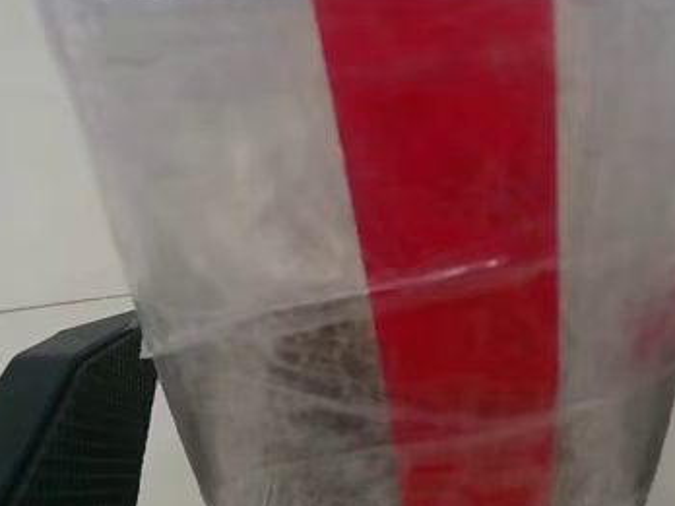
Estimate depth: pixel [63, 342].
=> 7.9 cm
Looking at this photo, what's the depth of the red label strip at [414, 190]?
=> 5.8 cm
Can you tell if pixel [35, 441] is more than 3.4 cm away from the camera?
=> Yep
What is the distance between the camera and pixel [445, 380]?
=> 6.1 cm
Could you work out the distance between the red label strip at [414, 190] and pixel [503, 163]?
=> 0.7 cm
